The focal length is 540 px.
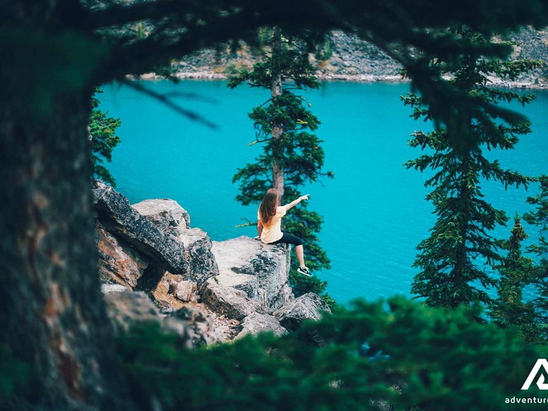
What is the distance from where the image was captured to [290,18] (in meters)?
4.35

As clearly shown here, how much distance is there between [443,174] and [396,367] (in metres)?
12.3

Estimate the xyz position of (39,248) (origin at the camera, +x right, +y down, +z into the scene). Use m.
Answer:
(-1.48, 0.27, 3.47)

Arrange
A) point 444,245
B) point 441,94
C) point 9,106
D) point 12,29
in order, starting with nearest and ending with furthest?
point 12,29
point 9,106
point 441,94
point 444,245

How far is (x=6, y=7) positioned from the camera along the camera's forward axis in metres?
3.36

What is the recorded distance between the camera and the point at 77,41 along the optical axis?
2576 millimetres

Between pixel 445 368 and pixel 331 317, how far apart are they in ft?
3.22

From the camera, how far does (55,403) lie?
367 cm

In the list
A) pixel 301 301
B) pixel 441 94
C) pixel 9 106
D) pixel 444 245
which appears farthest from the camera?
pixel 444 245

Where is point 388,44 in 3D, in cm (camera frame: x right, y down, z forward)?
(85, -120, 404)

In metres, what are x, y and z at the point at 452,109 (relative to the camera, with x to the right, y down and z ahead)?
(1.43, -0.77, 4.33)

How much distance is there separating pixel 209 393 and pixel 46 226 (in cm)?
163

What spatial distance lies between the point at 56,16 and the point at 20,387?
2.51m

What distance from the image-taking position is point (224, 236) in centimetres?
3389

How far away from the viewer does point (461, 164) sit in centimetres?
1510

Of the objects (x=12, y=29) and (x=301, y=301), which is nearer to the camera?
(x=12, y=29)

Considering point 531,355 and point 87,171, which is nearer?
point 87,171

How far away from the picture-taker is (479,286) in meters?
30.5

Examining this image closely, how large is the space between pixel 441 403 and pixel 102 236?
363 inches

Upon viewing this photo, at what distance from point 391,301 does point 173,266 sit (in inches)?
335

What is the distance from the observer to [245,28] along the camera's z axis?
171 inches

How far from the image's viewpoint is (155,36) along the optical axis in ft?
14.4

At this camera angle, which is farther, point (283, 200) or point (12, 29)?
point (283, 200)
